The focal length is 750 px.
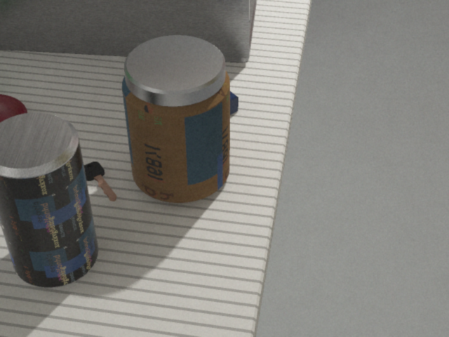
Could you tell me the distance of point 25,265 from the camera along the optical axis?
1.789ft

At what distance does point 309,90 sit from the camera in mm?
1964

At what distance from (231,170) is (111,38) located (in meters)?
0.212

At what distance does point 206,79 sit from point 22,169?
0.155 metres

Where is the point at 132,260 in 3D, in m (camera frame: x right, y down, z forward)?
(-0.072, 0.072, 0.583)

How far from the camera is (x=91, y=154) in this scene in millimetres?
674

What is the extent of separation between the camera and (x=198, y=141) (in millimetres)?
581

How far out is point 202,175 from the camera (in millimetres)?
606

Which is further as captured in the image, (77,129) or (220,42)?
(220,42)

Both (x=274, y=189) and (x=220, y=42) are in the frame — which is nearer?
(x=274, y=189)

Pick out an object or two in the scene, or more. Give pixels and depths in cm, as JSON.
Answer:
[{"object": "can", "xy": [45, 201], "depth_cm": 49.9}, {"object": "key", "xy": [97, 175], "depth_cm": 65.0}]

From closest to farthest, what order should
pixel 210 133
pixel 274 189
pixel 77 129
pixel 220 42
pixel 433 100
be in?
pixel 210 133, pixel 274 189, pixel 77 129, pixel 220 42, pixel 433 100

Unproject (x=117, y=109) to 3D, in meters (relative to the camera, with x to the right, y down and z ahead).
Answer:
(-0.103, -0.057, 0.722)

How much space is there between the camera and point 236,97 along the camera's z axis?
70.6 centimetres

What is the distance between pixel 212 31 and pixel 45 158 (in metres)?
0.305

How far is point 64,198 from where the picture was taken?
19.99 inches

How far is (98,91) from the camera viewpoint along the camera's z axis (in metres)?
0.744

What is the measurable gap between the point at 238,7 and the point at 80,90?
0.178 meters
